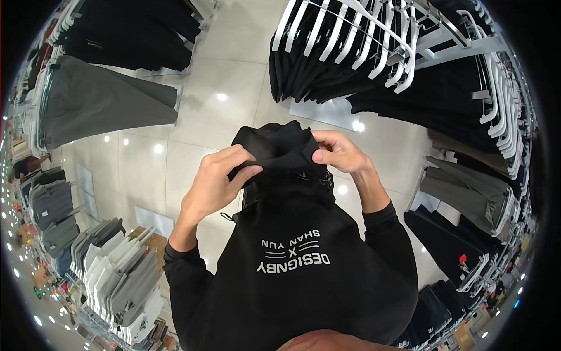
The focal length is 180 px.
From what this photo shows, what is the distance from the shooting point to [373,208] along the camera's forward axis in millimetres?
371

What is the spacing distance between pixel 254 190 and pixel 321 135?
0.30 m

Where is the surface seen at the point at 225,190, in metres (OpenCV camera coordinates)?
(-0.067, 0.016, 0.261)

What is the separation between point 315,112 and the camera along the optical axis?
1.35 metres

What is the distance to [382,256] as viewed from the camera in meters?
0.25

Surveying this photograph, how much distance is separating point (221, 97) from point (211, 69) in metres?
0.30

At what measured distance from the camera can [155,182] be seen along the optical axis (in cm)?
157.9

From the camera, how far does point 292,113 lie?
4.463ft

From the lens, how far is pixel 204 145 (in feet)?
5.02

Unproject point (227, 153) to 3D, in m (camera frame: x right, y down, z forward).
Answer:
(-0.064, -0.039, 0.263)

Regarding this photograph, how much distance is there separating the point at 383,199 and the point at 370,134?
4.288 feet

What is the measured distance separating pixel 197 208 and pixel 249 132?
0.18 meters

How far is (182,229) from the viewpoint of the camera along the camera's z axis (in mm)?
285

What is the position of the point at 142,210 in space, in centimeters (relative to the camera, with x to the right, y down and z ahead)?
(-150.6, 37.0, 168.5)

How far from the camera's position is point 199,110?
1437 millimetres

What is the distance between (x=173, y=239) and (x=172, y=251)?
4.7 centimetres

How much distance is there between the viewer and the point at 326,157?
10.34 inches
